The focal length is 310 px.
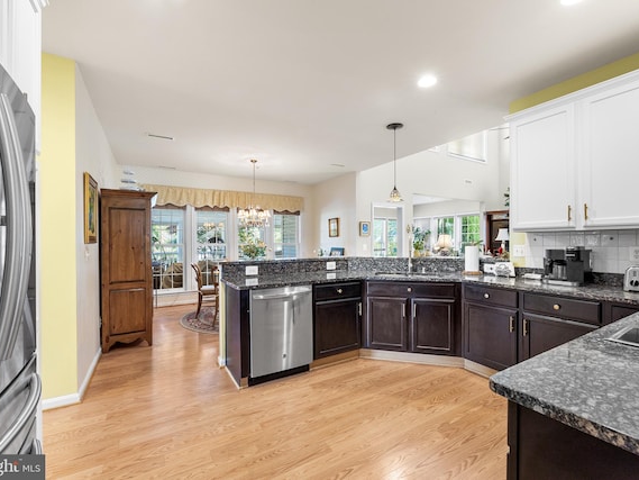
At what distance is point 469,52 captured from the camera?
227 cm

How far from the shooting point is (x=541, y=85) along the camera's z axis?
276cm

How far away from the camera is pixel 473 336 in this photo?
290 cm

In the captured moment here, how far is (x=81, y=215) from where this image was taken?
2.65m

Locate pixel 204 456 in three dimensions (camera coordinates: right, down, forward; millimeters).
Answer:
(-673, 1278, 1865)

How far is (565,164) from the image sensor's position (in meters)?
2.49

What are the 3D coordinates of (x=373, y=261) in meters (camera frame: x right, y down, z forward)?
(0.69, 0.27, 3.98)

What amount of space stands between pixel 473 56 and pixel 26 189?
2735 millimetres

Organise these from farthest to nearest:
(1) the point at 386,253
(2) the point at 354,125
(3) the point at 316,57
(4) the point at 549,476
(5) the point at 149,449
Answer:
(1) the point at 386,253, (2) the point at 354,125, (3) the point at 316,57, (5) the point at 149,449, (4) the point at 549,476

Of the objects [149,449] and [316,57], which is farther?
[316,57]

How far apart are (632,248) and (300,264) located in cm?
298

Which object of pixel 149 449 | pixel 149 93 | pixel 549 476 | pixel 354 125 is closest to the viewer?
pixel 549 476

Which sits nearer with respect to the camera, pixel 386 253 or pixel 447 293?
pixel 447 293

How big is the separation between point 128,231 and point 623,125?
470cm

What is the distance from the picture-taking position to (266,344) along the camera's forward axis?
278cm

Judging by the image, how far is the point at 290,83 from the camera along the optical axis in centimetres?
280

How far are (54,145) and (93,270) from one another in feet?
4.35

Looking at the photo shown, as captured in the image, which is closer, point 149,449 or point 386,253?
point 149,449

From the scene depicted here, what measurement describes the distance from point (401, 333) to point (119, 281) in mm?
3218

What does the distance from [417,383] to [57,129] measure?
3546mm

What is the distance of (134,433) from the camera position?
6.92 feet

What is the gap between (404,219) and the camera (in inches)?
277

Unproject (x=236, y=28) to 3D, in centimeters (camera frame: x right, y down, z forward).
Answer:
(-54, -139, 207)
